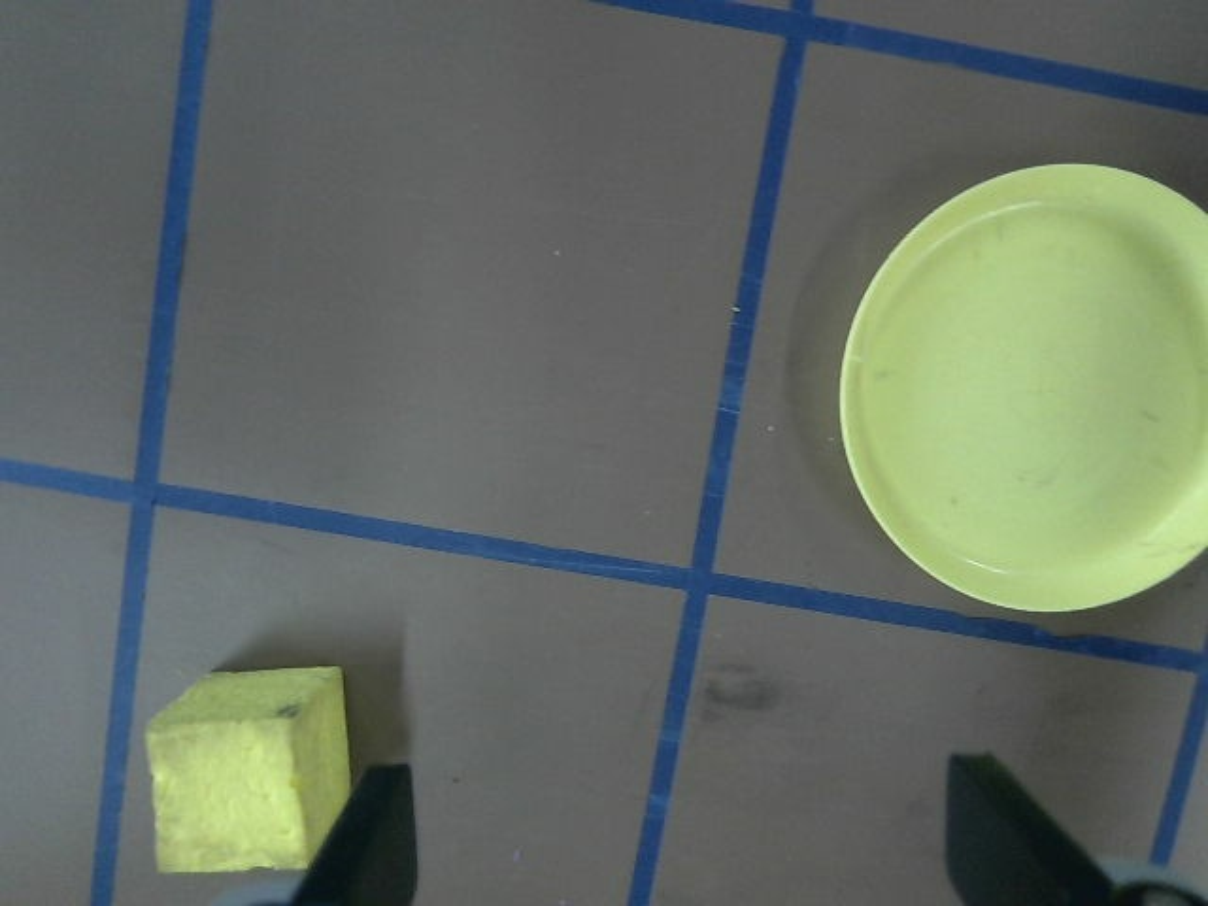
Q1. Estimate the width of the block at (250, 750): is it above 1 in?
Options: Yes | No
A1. Yes

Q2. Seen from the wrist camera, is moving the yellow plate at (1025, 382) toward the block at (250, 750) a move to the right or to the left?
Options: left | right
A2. left

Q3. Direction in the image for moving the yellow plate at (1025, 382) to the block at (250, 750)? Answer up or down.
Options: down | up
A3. down

